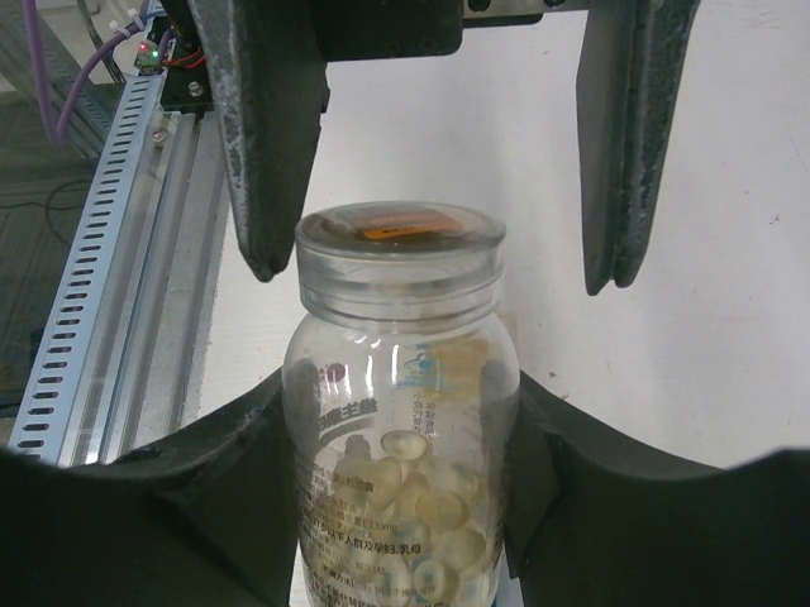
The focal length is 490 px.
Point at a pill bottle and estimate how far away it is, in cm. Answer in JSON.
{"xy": [403, 376], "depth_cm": 8.4}
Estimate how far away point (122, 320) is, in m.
0.358
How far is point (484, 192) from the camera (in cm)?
38.1
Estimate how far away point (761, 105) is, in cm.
39.9
